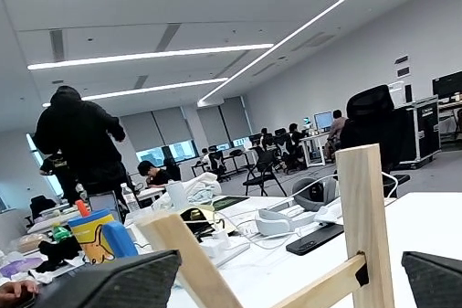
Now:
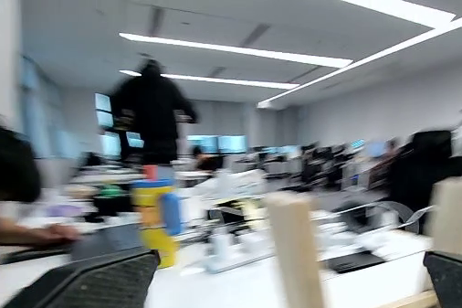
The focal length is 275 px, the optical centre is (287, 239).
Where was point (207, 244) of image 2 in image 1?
hidden
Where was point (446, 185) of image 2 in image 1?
[346, 149]
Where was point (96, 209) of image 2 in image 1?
[46, 258]
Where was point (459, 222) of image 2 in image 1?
[364, 182]
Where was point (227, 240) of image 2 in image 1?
hidden
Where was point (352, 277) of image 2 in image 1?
[315, 254]
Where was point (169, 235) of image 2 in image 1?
hidden
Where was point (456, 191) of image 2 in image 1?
[355, 153]
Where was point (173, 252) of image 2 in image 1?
hidden
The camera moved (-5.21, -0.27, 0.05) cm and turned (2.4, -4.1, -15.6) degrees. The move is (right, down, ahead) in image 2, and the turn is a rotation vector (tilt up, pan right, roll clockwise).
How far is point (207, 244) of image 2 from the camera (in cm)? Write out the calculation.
Same point in image 1: hidden, so can't triangulate
Depth ≈ 84.5 cm
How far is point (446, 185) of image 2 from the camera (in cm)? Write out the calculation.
Same point in image 1: (346, 149)
Lens distortion: small
Corrected for the turn = (346, 149) rotated by (-2.4, 4.1, 15.6) degrees = (387, 182)
Disparity in x = 387 − 446 = -59 px
Pixels from centre = 387 − 287 = 100 px
Depth = (focal length × move right − pixels from centre × move ahead) / disparity = (275 × (-5.21) − 100 × 0.05) / (-59) = (-1432.75 − 5) / (-59) = -1437.75 / (-59) = 24.4 cm
